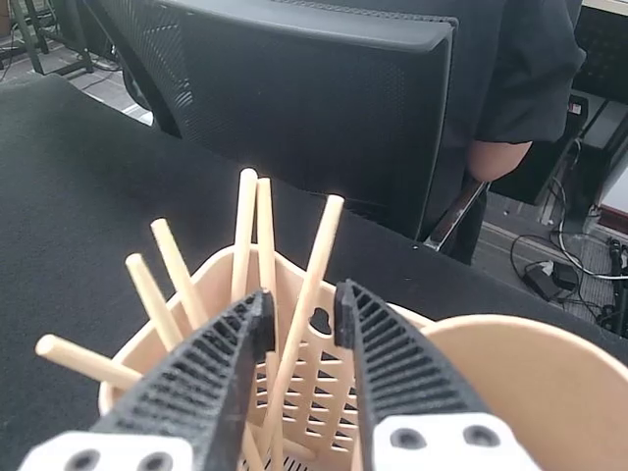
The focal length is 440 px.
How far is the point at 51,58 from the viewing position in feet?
6.236

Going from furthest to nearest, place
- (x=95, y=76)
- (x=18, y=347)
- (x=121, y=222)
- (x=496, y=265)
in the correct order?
1. (x=95, y=76)
2. (x=496, y=265)
3. (x=121, y=222)
4. (x=18, y=347)

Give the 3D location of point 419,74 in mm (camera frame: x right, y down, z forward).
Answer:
(71, -120, 328)

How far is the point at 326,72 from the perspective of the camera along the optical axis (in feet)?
1.171

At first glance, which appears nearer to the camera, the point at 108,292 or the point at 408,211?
the point at 108,292

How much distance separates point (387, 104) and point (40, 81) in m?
0.414

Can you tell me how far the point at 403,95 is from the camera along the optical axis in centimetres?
34.9

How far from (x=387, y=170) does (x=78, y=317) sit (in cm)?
28.6

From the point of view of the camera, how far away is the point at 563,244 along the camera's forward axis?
1.360 m

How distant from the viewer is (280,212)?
1.323 feet

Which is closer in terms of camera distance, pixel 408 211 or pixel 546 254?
pixel 408 211

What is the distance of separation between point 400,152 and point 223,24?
0.186 m

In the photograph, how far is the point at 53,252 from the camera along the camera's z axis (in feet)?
1.137

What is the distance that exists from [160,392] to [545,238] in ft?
4.825

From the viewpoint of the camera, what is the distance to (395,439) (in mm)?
77

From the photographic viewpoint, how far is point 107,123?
1.542 ft

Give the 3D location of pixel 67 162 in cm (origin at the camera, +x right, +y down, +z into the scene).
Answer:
(-24.3, -7.0, 42.1)
